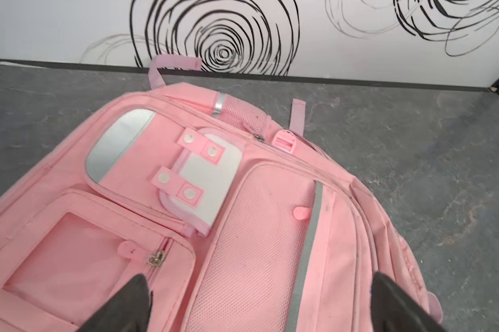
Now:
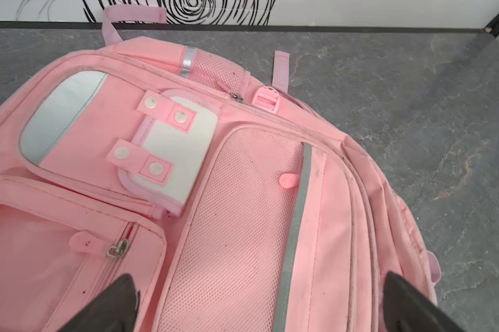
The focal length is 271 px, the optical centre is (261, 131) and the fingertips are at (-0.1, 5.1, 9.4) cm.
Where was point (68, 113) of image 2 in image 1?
[123, 142]
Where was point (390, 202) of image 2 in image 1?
[392, 241]
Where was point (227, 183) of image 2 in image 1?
[248, 210]
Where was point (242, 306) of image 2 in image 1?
[257, 320]
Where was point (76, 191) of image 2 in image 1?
[125, 207]
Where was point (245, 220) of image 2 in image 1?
[263, 245]
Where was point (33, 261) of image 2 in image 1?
[89, 261]
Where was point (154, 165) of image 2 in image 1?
[189, 190]
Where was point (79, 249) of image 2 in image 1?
[125, 255]
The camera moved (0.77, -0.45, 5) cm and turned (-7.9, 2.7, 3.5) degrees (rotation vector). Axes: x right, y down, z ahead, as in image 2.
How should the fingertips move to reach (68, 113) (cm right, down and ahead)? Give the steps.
Match in image 1: (123, 142)
Lens distortion: small
Without the rotation = (123, 142) rotated by (7.9, -2.7, -3.5) degrees = (106, 113)
Shift in x = 106 − 68 = 38 px
Pixels from centre = 106 − 261 = -155 px
Depth = (focal length × move right − pixels from centre × move ahead) ÷ shift = (271 × 0.77 − (-155) × 5) ÷ 38 = (208.67 − (-775)) ÷ 38 = 983.67 ÷ 38 = 25.9 cm
Right of the camera = (x − centre x) × depth ÷ focal length = (68 − 261) × 25.9 ÷ 271 = -18.4 cm
Down from the camera = (y − centre y) × depth ÷ focal length = (113 − 131) × 25.9 ÷ 271 = -1.7 cm
From the fingertips = (right, down, depth) − fingertips = (-18.4, -1.7, 25.9) − (-0.1, 5.1, 9.4) = (-18.3, -6.8, 16.5) cm
Between the fingers? no
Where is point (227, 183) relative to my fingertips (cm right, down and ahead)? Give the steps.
Match in image 1: (248, 210)
Lens distortion: small
Without the rotation = (248, 210) rotated by (7.9, -2.7, -3.5) degrees = (239, 172)
Shift in x = 239 − 227 = 12 px
Pixels from centre = 239 − 261 = -22 px
Depth = (focal length × move right − pixels from centre × move ahead) ÷ shift = (271 × 0.77 − (-22) × 5) ÷ 12 = (208.67 − (-110)) ÷ 12 = 318.67 ÷ 12 = 26.6 cm
Right of the camera ≈ -3.3 cm
Down from the camera ≈ 4.7 cm
From the fingertips = (right, down, depth) − fingertips = (-3.3, 4.7, 26.6) − (-0.1, 5.1, 9.4) = (-3.2, -0.4, 17.2) cm
Between the fingers? no
